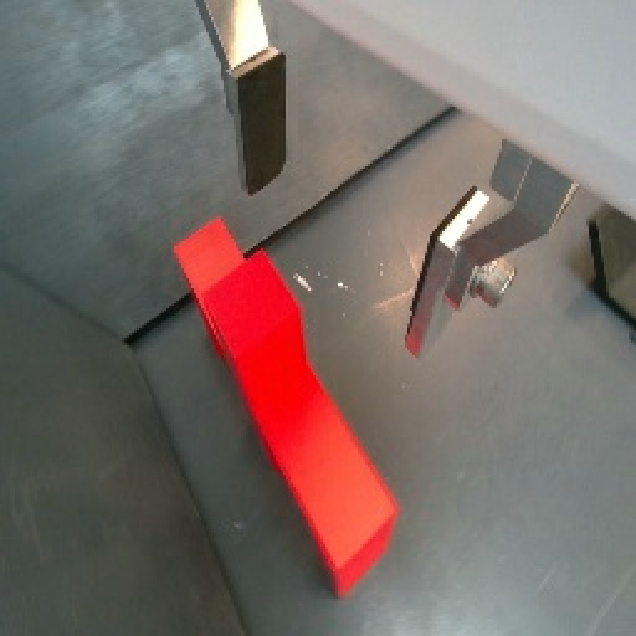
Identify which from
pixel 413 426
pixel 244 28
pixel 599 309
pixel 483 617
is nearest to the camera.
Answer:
pixel 244 28

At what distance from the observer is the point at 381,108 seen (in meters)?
0.327

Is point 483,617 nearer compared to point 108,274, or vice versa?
point 483,617

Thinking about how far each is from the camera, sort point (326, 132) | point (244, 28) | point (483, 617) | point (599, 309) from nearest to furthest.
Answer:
point (244, 28) < point (483, 617) < point (599, 309) < point (326, 132)

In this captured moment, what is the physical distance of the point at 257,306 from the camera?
0.157 metres

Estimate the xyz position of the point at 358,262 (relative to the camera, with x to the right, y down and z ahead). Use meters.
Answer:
(0.036, -0.033, 0.293)

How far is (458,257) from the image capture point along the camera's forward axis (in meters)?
0.106

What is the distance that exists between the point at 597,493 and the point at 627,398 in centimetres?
5.3

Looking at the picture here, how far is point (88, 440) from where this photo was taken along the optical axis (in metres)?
0.201

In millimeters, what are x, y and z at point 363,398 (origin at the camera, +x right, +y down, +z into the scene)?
(34, 37, 246)

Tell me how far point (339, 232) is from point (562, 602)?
221 mm

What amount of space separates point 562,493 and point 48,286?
0.325 m

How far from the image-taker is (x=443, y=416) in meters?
0.237

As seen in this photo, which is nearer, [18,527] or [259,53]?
[259,53]

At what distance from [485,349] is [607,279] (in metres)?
0.088

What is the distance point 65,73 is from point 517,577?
347 mm

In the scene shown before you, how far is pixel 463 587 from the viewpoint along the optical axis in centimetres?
19.7

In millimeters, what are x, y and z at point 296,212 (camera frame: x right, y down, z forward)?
(-11, -64, 308)

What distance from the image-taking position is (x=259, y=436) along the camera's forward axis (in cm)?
24.0

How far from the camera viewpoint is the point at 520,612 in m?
0.190

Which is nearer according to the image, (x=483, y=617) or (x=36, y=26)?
(x=483, y=617)

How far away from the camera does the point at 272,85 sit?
116 millimetres

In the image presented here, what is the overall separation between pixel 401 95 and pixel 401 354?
180 millimetres
